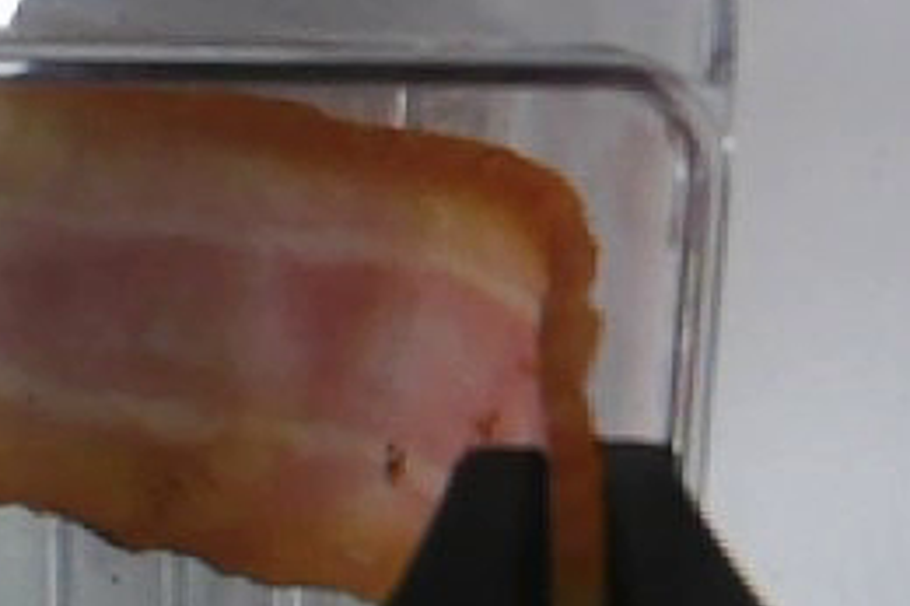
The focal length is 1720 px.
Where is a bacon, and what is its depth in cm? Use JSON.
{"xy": [176, 317], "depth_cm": 16.0}
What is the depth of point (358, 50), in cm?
16.6
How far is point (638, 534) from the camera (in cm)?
10.1
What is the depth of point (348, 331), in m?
0.16
